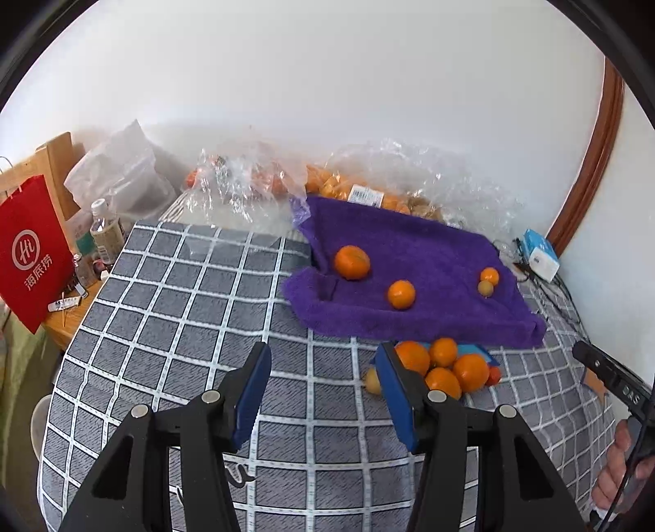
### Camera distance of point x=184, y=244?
27.4 cm.

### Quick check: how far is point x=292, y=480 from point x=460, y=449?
14.5 cm.

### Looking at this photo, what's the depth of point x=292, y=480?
14.0 cm.

